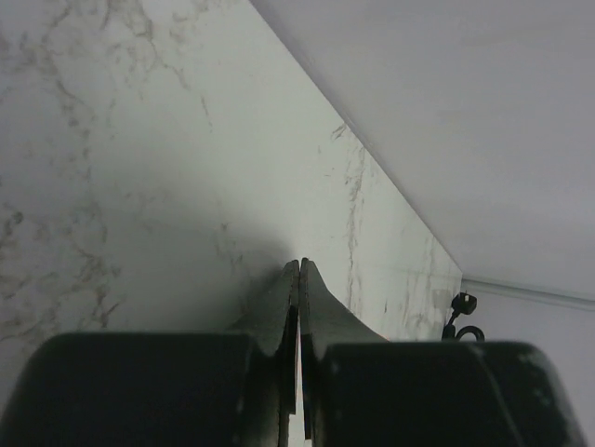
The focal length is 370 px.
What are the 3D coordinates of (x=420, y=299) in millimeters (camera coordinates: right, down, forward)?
(129, 82, 400)

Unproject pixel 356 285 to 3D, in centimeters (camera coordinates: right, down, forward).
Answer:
(3.3, 3.7, 22.5)

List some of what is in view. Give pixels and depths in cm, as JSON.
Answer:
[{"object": "plug", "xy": [461, 303], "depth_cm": 63.0}]

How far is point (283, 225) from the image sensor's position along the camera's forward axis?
14.7 centimetres

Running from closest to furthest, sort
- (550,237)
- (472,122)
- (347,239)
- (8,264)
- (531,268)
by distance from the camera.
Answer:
(8,264)
(472,122)
(347,239)
(550,237)
(531,268)

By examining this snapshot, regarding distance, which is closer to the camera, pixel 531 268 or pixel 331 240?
pixel 331 240

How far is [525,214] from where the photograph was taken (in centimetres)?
28.8

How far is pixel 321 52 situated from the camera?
0.141m

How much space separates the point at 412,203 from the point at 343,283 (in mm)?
142

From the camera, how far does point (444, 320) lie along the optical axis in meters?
0.592

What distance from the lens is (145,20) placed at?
0.282 ft

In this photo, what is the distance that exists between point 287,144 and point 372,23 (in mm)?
52

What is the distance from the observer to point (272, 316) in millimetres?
89

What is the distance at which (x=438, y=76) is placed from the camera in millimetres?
141

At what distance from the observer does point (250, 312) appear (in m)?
0.092

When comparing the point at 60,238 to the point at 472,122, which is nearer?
the point at 60,238

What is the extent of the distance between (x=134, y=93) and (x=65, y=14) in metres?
0.019

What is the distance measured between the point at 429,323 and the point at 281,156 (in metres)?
0.403
